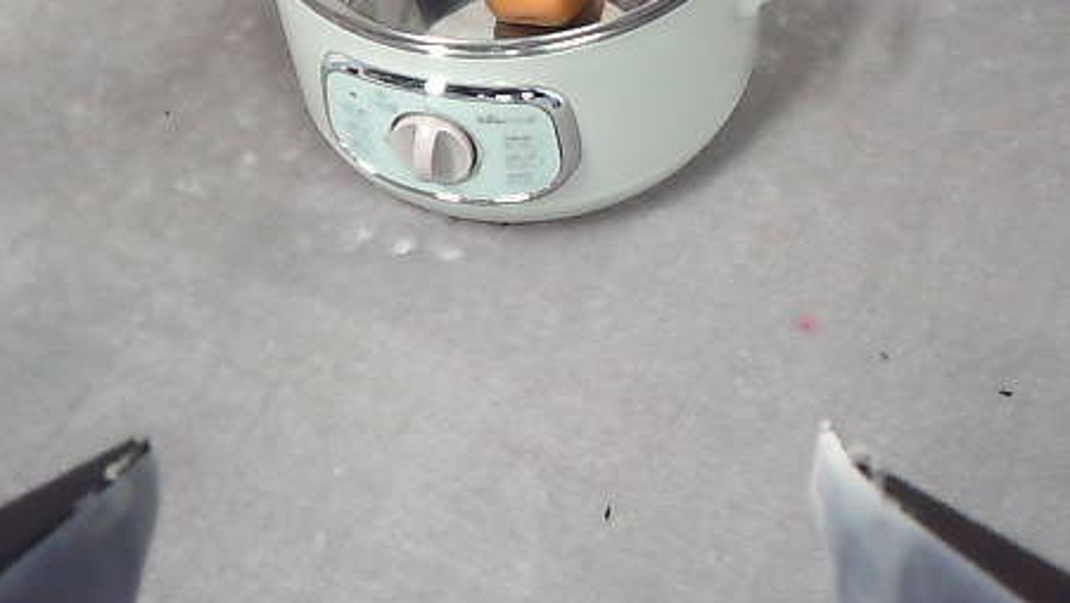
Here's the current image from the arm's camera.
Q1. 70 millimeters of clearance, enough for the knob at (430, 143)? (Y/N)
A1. Y.

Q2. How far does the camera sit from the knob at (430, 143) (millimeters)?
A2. 463 millimeters.

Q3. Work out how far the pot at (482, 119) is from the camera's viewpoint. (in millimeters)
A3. 454 millimeters.

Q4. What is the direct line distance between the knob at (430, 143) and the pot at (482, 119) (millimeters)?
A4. 26 millimeters.

